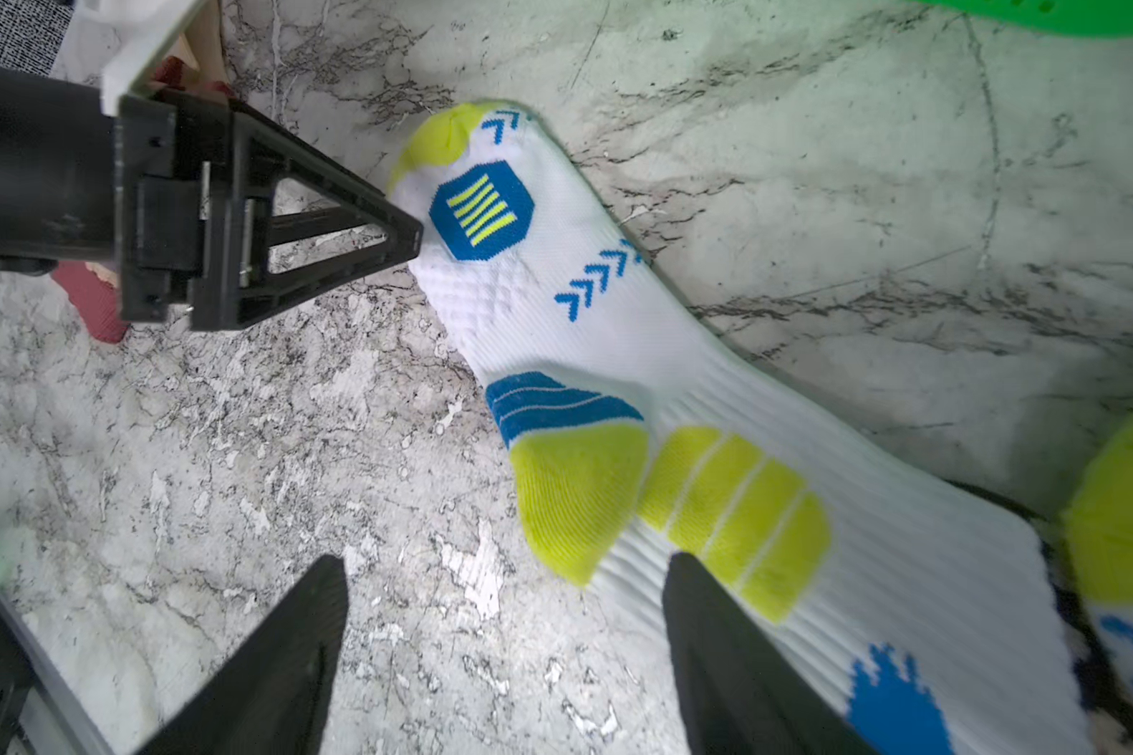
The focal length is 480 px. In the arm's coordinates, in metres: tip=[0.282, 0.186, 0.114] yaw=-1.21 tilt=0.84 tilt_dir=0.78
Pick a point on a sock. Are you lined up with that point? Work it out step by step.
Sock: at (668, 452)
Going straight down, the gripper lands at: (603, 535)
Gap right in the picture ≈ 0.022 m
Gap up in the picture ≈ 0.026 m
Picture right, in the arm's axes = (cos(yaw), sin(yaw)) = (cos(-1.21), sin(-1.21)) = (0.353, -0.936)
Picture up, in the arm's axes = (-sin(yaw), cos(yaw)) = (0.936, 0.353)
Move = gap right × picture right + gap up × picture up = 0.022 × (0.353, -0.936) + 0.026 × (0.936, 0.353) = (0.032, -0.011) m
New position = tip + move = (0.282, 0.186) + (0.032, -0.011) = (0.314, 0.175) m
Distance to move = √(0.032² + (-0.011)²) = 0.034 m
Lined up (within 0.02 m)? 0.034 ≥ 0.02, so no
